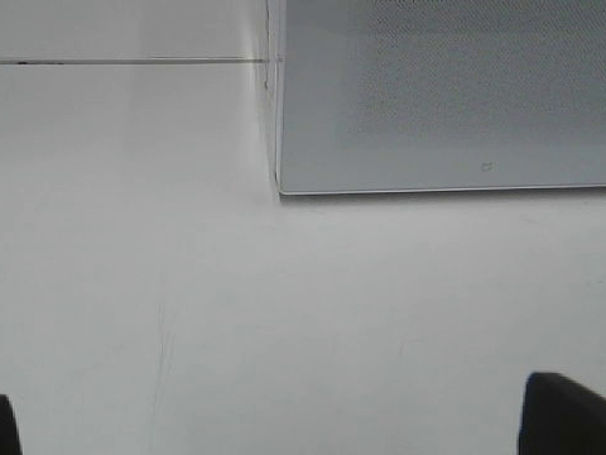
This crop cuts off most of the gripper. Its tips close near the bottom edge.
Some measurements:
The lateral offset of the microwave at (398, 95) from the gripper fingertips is 9.8 cm to the right.
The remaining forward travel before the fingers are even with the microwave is 38.2 cm.
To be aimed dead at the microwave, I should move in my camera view up.
